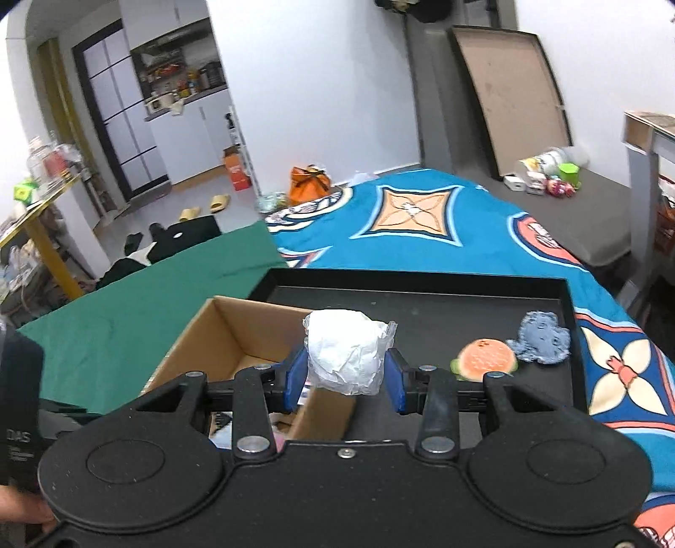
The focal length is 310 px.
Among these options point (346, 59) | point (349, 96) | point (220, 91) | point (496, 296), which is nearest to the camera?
point (496, 296)

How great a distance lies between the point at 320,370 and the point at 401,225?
431mm

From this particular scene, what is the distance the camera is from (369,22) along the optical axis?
1129 mm

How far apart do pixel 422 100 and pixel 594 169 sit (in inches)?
39.75

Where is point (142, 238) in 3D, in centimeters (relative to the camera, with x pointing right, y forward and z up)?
(-140.0, 181.6, 27.4)

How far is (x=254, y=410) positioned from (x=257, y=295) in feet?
1.21

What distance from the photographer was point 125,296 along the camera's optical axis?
0.54 meters

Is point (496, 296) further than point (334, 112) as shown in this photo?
No

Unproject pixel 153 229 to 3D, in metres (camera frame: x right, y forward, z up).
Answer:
(-1.231, 1.714, 0.310)

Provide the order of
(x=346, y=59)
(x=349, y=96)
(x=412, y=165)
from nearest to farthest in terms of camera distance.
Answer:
1. (x=346, y=59)
2. (x=349, y=96)
3. (x=412, y=165)

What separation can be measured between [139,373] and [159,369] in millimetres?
204

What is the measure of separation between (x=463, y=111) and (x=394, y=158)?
3.313 ft

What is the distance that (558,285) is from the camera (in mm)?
311

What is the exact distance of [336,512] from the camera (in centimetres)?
4.0

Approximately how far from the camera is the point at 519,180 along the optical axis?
61.1 centimetres

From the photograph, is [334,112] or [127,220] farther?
[127,220]

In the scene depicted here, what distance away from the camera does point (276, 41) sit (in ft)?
3.56

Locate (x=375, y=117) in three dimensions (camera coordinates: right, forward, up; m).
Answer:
(0.145, 1.447, 0.818)

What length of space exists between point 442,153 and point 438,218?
1120 mm

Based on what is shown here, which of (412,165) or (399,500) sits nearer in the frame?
(399,500)

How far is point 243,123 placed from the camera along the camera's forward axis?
128.5 cm

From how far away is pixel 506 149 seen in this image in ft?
2.08

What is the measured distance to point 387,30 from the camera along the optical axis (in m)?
1.18
